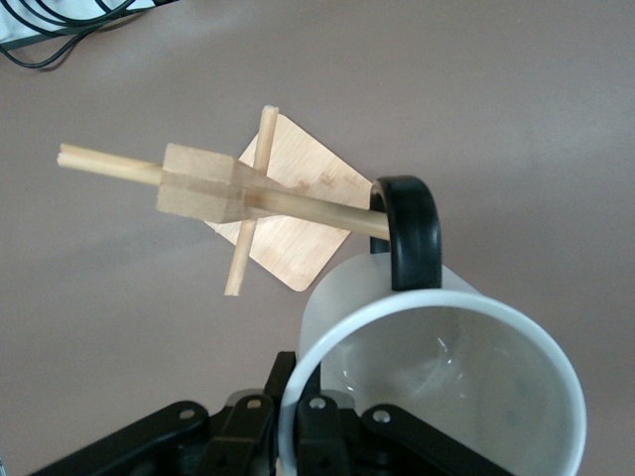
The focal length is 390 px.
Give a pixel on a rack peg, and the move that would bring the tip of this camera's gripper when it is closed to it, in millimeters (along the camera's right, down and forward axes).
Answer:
(317, 211), offset (9, -75, -2)

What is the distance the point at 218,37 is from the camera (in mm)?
466

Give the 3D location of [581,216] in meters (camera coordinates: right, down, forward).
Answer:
(0.324, -0.032, 0.473)

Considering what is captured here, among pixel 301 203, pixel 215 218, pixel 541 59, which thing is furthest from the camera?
pixel 541 59

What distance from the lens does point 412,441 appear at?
0.322 feet

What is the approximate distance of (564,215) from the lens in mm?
473

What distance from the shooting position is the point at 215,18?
464mm

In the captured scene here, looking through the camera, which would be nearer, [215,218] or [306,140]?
[215,218]

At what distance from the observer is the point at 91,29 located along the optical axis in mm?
464

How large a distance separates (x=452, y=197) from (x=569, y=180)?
5.68 inches

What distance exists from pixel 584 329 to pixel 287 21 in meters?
0.53

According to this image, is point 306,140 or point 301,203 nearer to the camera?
point 301,203

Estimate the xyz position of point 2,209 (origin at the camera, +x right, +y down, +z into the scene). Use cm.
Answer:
(-40.7, -4.2, 48.8)

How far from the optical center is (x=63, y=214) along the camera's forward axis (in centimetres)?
48.7

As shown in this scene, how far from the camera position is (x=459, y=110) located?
0.47 metres

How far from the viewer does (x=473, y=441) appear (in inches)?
6.56

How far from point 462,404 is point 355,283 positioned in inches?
3.39

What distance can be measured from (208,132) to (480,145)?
33.5 cm
